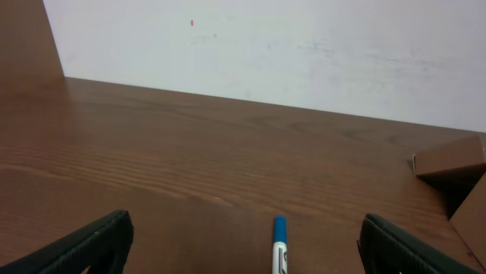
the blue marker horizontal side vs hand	right
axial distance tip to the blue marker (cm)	9.4
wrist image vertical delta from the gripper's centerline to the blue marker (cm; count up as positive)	-14.6
